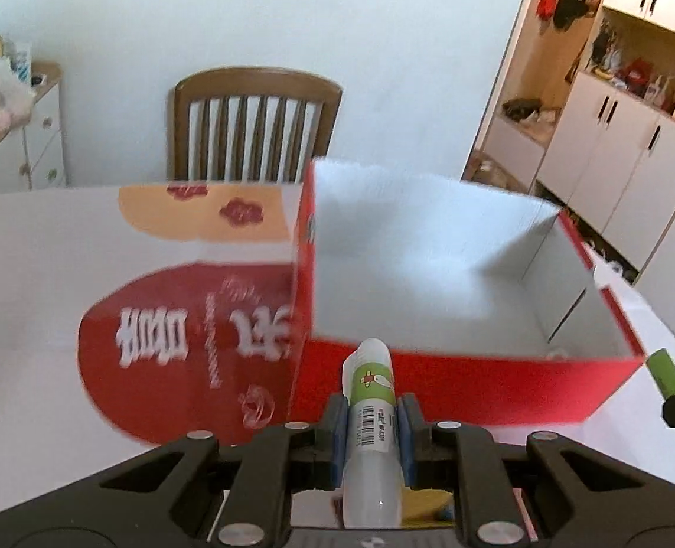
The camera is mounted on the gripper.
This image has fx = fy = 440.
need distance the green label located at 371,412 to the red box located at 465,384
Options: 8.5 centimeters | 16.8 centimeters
16.8 centimeters
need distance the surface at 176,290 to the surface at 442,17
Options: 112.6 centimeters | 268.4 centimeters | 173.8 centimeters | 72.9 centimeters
112.6 centimeters
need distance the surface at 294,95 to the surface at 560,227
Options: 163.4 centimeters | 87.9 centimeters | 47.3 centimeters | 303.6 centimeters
87.9 centimeters
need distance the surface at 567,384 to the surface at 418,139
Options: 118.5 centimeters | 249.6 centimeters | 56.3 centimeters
118.5 centimeters
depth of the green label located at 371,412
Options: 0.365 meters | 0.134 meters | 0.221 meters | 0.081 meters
0.134 meters
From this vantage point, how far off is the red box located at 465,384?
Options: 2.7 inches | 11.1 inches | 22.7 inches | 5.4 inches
11.1 inches
